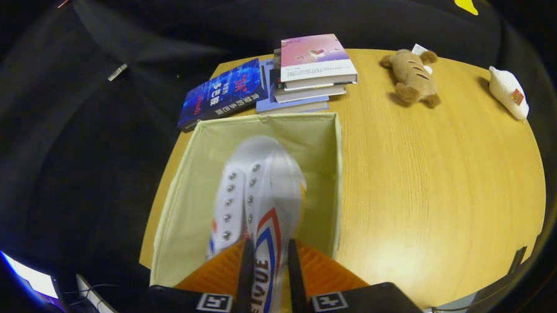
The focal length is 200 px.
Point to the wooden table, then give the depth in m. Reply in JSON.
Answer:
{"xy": [429, 180], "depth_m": 0.301}

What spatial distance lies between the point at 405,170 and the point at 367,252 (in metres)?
0.183

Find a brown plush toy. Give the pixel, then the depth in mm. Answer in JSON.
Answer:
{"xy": [412, 77], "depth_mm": 363}

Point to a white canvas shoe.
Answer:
(260, 193)

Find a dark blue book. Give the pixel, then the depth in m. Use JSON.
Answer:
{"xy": [222, 92], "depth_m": 0.505}

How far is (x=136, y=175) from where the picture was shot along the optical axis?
29.39 inches

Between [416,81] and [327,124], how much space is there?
1.047 ft

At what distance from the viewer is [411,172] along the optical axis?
0.321 metres

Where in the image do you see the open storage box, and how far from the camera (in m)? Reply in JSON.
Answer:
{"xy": [193, 180], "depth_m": 0.268}

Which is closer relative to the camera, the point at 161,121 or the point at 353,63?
the point at 353,63

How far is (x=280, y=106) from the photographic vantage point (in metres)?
0.442

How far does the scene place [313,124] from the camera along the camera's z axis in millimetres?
250

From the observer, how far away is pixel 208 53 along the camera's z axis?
0.714m

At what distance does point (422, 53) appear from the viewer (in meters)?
0.393

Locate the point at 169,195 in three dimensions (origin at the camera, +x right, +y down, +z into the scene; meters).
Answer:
(-0.140, 0.056, 0.229)

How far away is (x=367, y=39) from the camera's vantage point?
1.844 feet

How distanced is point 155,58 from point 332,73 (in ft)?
2.613

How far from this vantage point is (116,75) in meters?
0.621

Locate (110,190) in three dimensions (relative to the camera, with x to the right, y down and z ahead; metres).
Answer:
(-0.696, 0.155, 0.613)

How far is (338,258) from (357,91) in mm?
437

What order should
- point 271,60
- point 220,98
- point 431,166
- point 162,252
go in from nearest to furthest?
point 162,252, point 431,166, point 220,98, point 271,60

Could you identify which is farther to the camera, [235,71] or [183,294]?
[235,71]
